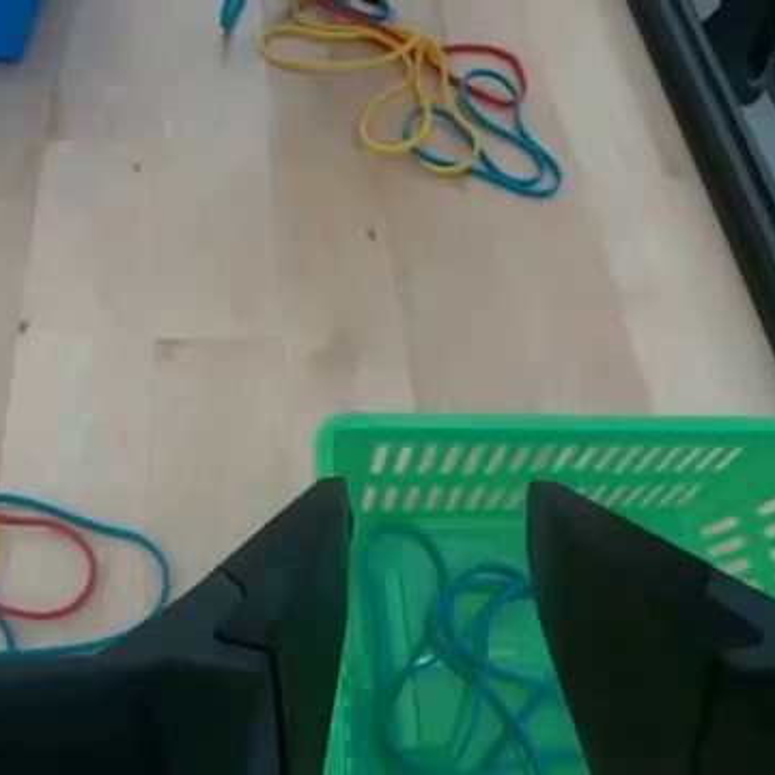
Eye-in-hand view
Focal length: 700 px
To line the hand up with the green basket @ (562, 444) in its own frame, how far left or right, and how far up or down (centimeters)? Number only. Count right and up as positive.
4.5, -3.1

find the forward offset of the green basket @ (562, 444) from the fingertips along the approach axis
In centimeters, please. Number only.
8.9

